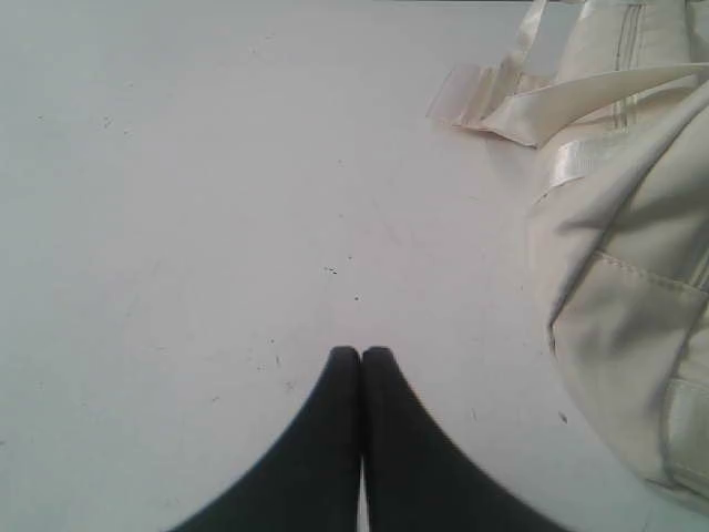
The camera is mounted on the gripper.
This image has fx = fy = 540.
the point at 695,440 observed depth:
0.192 meters
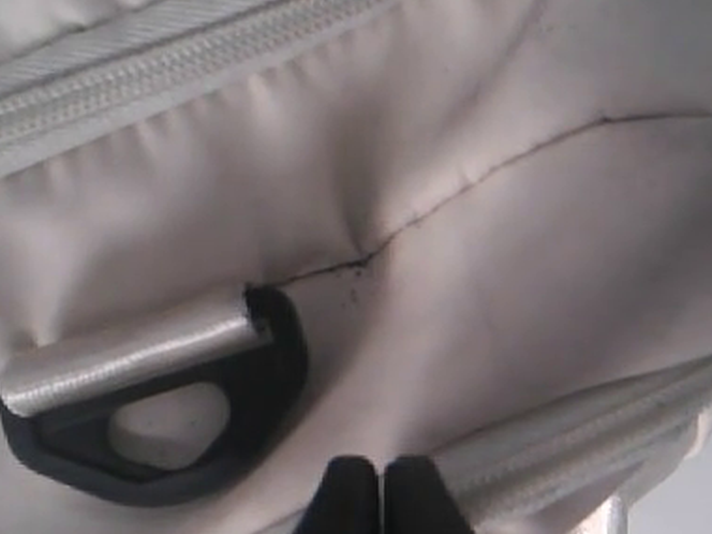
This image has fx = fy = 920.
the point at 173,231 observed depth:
0.146 meters
